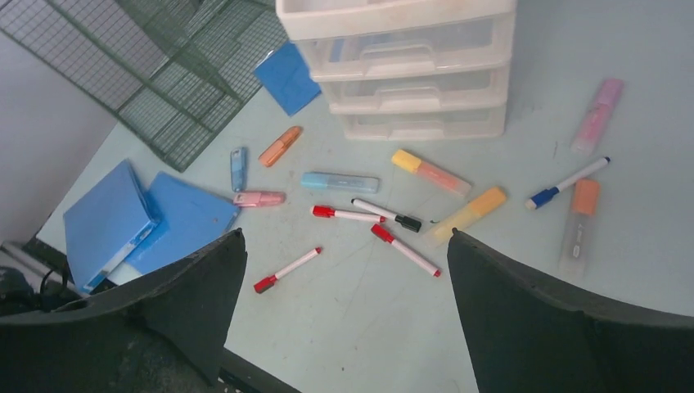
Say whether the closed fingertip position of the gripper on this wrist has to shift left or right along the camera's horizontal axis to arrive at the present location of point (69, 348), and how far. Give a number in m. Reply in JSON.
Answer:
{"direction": "left", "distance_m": 0.042}

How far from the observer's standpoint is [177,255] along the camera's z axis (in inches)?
21.92

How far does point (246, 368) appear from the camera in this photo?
0.454 metres

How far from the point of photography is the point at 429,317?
0.410 meters

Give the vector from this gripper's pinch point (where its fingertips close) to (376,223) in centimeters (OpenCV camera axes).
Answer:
(3.8, 2.0, 32.9)

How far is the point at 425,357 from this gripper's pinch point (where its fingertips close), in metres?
0.306

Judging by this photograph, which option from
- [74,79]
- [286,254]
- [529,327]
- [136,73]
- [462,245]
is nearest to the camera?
[529,327]

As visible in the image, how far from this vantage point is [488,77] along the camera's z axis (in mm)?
411

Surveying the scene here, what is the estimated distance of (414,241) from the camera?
0.454m

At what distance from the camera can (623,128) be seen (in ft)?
1.413

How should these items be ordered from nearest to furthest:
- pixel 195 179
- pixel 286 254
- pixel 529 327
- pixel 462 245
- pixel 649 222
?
pixel 529 327 → pixel 462 245 → pixel 649 222 → pixel 286 254 → pixel 195 179

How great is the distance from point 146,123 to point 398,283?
0.638 meters

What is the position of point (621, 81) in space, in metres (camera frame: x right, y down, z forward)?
(0.349, -0.148, 0.448)

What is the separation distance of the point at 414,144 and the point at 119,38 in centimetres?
74.3

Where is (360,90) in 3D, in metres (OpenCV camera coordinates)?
(0.014, -0.136, 0.454)

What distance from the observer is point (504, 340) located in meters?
0.095

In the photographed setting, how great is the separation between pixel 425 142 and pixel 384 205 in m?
0.113

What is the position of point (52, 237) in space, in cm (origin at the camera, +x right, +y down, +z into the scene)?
(-58.7, 8.1, 69.0)

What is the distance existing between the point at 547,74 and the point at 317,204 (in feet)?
1.241

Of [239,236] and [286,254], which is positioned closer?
[239,236]

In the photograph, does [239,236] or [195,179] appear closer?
[239,236]

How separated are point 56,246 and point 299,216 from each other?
0.519m

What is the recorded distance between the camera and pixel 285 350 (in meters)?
0.448

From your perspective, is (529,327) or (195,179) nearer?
(529,327)

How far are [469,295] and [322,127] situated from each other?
1.622ft

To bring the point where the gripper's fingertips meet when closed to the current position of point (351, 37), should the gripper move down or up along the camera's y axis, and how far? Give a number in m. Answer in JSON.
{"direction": "up", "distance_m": 0.189}

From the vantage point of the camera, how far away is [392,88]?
0.437m
